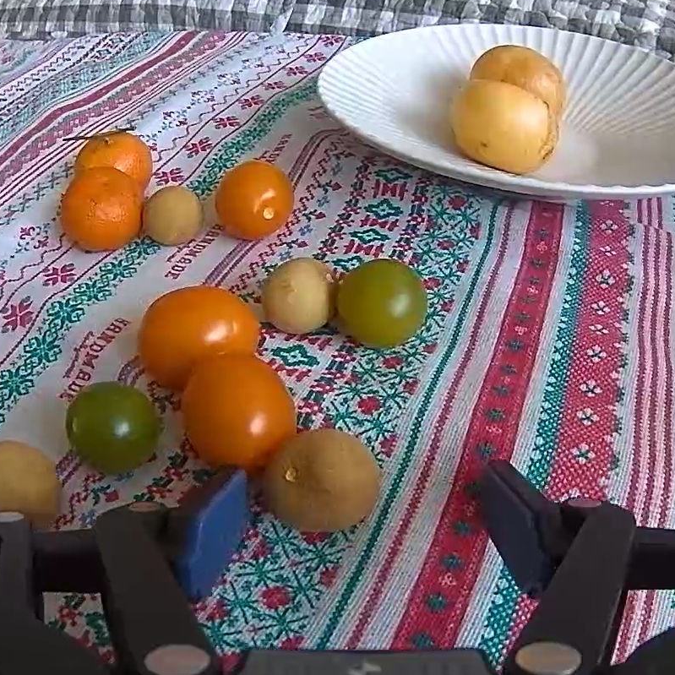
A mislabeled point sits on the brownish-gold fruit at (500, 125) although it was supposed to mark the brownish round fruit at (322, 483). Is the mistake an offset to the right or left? Right.
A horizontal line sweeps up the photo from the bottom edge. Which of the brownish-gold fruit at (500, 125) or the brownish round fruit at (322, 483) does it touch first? The brownish round fruit.
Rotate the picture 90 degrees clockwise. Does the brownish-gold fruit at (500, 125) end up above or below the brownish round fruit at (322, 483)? Below.
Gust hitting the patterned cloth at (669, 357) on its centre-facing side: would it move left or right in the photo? Right.
